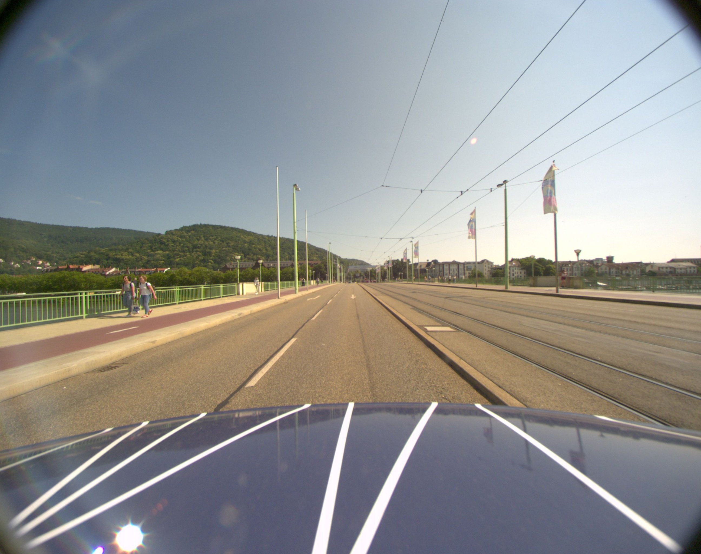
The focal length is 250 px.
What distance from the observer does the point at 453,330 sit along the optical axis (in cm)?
718

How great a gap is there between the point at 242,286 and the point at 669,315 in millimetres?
25650

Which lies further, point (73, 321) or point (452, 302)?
point (452, 302)

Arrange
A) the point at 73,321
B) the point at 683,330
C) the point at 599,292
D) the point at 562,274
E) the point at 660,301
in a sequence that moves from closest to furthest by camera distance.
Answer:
1. the point at 683,330
2. the point at 73,321
3. the point at 660,301
4. the point at 599,292
5. the point at 562,274

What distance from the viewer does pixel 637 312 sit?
10.4 metres

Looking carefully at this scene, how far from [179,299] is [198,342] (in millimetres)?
9318

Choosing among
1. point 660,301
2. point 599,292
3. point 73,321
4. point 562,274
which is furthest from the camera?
point 562,274

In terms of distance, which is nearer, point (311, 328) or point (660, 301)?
point (311, 328)

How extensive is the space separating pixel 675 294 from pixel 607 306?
7528 millimetres

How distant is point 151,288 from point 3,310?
11.3 ft

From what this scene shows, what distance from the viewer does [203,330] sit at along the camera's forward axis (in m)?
8.05

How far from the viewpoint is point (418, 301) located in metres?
15.4

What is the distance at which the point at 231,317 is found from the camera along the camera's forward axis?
1041 centimetres

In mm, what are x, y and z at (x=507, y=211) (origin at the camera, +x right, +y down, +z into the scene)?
(15323, -6667, 24256)

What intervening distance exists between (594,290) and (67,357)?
29874 millimetres

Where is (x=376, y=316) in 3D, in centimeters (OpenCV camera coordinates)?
(104, 156, 1036)

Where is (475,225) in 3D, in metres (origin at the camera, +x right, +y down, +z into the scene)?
(15.18, -6.64, 30.22)

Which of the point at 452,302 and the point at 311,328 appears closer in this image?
the point at 311,328

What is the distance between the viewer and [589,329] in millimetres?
6994

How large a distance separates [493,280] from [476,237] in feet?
27.8

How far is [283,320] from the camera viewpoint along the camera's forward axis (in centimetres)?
1029

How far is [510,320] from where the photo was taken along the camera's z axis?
330 inches

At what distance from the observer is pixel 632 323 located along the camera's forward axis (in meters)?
7.97
